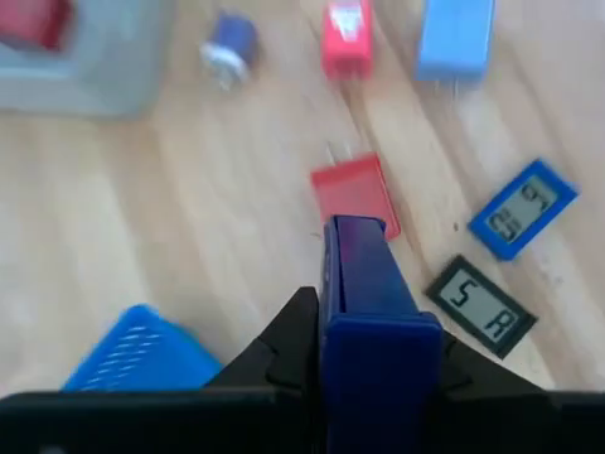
Length of the straight line joining the dark blue block at pixel x=369, y=303 and pixel x=580, y=401, in mm?
Answer: 35 mm
Length of the straight line joining pixel x=6, y=93 and pixel x=594, y=154, in mm?
Answer: 407 mm
Length of the straight line joining pixel x=495, y=112 and pixel x=378, y=295, in mm?
Answer: 265 mm
Length of the straight line joining pixel x=8, y=64 and pixel x=402, y=315, in mm?
Answer: 414 mm
Am I right that pixel x=594, y=154 is closer to the camera than the dark blue block at pixel x=369, y=303, or not?
Answer: no
Let me know the depth of pixel x=402, y=315. Report lengths in mm.
Answer: 63 mm
